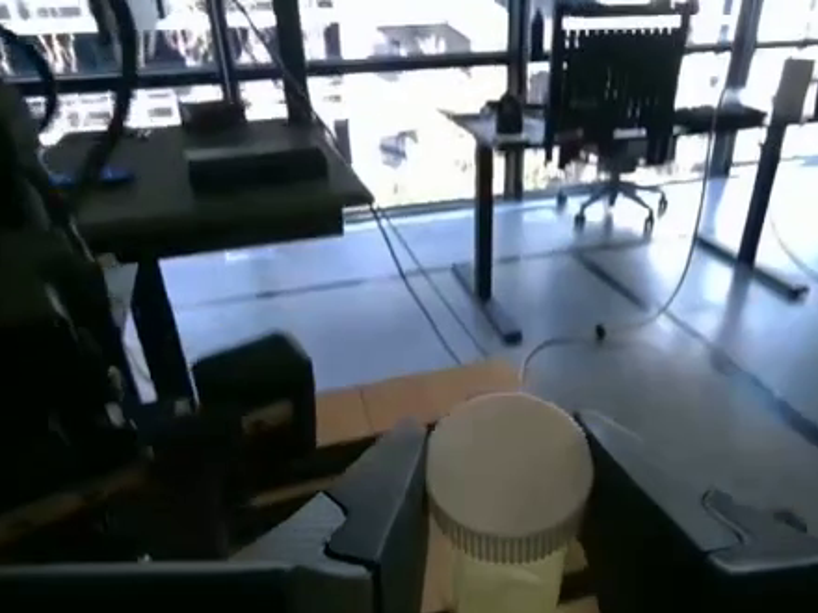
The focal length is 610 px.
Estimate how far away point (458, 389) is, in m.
0.636
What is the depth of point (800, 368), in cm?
226.0
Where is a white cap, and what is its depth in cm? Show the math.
Position in the image: (506, 444)
Endpoints: (509, 394), (509, 561)
Apparent span = 561 − 394 = 167 px
True span ≈ 2.6 cm
Distance from the camera = focal length × true span ÷ apparent span = 610 × 2.6 ÷ 167 = 9.5 cm
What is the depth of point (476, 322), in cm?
261.1
